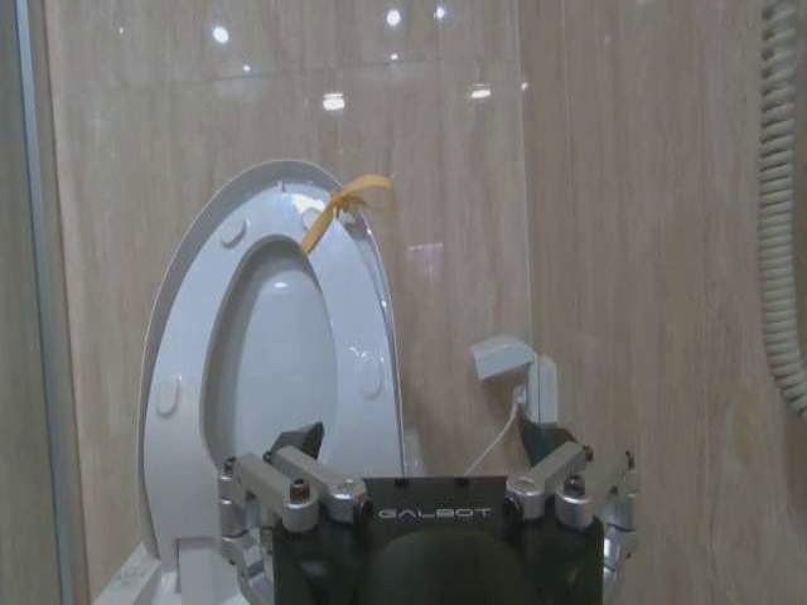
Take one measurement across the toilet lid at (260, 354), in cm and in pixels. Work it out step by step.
Physical size ≈ 37.9 cm
Edges: (142, 363), (394, 345)
Apparent size = sqrt((394 - 142)^2 + (363 - 345)^2) = 253 px
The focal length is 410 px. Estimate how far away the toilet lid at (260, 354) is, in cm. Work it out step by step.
Distance from the camera = focal length * physical size / apparent size = 410 * 37.9 / 253 = 61.4 cm
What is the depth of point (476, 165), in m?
0.965
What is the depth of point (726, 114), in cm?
37.5
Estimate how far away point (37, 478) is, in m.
0.914
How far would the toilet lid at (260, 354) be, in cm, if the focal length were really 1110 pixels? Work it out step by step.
Distance from the camera = focal length * physical size / apparent size = 1110 * 37.9 / 253 = 166.3 cm
